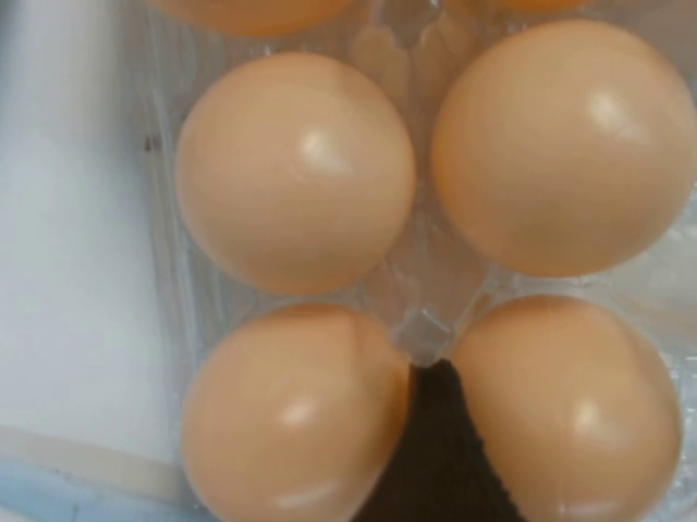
Which would the camera see as farther away: the egg located at (566,418) or the spot at (9,306)?
Answer: The spot at (9,306)
